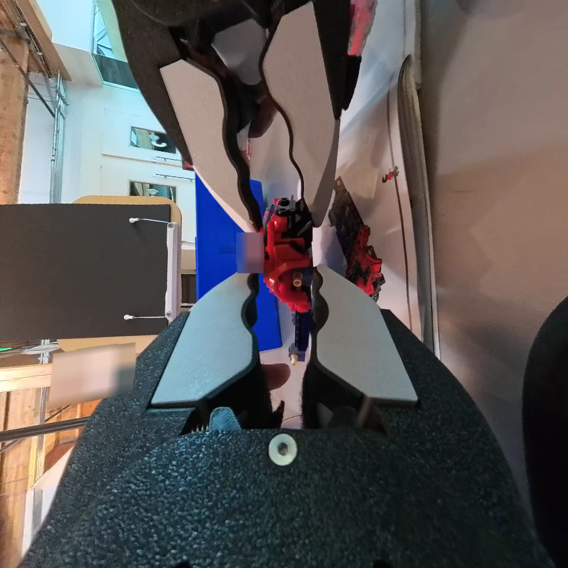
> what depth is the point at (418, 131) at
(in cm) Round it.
12 centimetres
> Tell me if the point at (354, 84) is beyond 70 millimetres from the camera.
yep
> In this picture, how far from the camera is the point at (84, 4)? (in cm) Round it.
392 centimetres
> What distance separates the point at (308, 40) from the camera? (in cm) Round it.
10 centimetres
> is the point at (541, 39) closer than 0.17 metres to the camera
yep
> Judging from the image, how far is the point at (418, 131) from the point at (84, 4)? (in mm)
6791 millimetres
